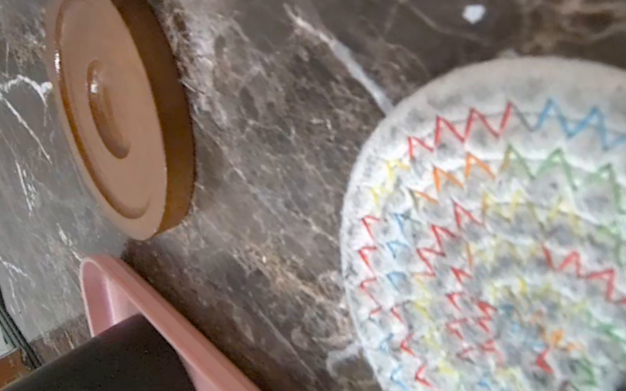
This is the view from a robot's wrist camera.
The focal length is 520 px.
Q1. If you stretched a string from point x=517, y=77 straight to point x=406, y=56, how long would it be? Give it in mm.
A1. 30 mm

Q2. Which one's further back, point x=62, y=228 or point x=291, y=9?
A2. point x=62, y=228

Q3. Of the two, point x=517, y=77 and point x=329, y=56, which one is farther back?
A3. point x=329, y=56

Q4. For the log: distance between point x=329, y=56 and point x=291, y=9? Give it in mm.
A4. 17 mm

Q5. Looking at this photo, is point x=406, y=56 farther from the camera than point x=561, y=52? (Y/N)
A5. Y

